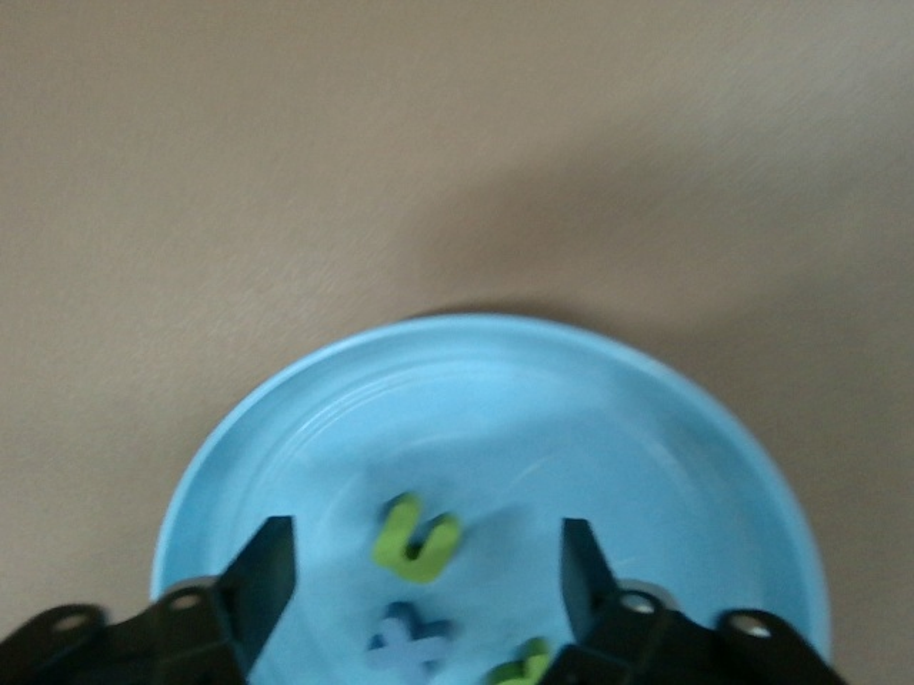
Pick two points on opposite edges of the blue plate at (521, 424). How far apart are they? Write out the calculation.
Real size ≈ 17.7 cm
Opposite edges: (163, 525), (776, 472)
Apparent size = √((776 - 163)² + (525 - 472)²) = 615 px
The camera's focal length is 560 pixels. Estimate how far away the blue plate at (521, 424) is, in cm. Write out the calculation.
Depth = focal length · real size / apparent size = 560 · 17.7 / 615 = 16.1 cm
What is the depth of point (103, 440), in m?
0.19
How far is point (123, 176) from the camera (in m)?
0.18
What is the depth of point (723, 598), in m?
0.17
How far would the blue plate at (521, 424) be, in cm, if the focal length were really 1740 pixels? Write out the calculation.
Depth = focal length · real size / apparent size = 1740 · 17.7 / 615 = 50.1 cm
